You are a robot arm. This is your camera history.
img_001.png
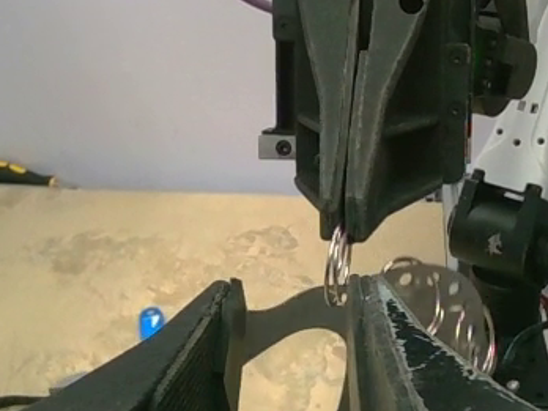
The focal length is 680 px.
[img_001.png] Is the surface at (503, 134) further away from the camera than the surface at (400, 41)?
yes
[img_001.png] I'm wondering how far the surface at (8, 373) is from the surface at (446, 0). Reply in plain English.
The surface at (446, 0) and the surface at (8, 373) are 53.2 centimeters apart.
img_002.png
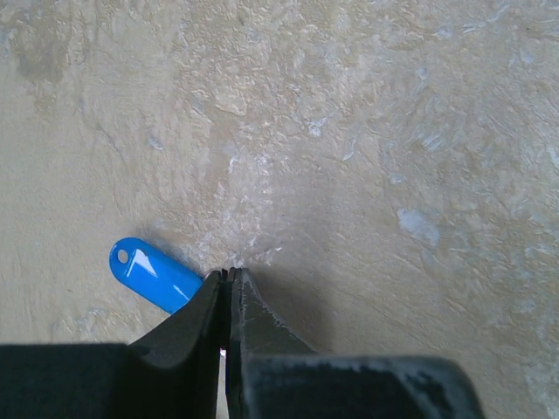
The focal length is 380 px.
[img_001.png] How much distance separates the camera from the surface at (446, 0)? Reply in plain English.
The distance between the camera and the surface at (446, 0) comes out to 23.1 centimeters.
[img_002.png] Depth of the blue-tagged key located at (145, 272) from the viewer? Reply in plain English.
The z-distance from the camera to the blue-tagged key located at (145, 272) is 15.5 centimeters.
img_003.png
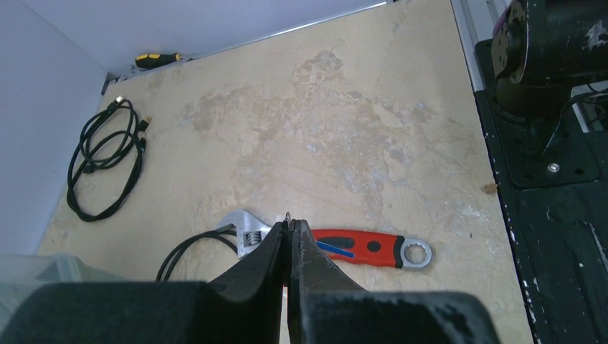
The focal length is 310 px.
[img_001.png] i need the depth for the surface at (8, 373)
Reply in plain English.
The distance from the camera to the surface at (8, 373) is 62.0 centimeters.
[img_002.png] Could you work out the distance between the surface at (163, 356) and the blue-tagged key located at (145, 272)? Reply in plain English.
The 3D distance between the surface at (163, 356) and the blue-tagged key located at (145, 272) comes to 9.6 centimeters.
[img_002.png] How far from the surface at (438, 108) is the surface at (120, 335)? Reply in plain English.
distance from the surface at (120, 335) to the surface at (438, 108) is roughly 16.5 centimeters
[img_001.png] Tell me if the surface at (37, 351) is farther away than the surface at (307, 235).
no
